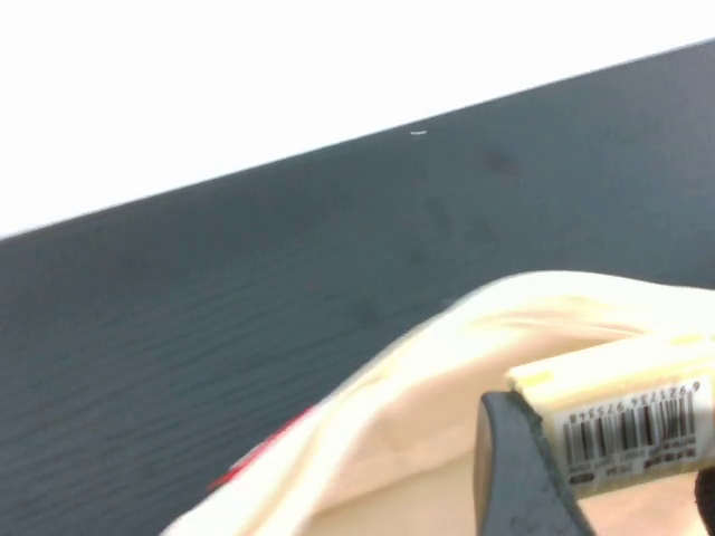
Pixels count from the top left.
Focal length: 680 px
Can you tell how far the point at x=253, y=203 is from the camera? 27.1 cm
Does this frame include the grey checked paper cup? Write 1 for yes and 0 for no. 0
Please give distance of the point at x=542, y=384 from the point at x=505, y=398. 0.6 cm
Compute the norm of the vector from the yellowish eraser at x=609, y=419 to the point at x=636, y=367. 0.9 cm
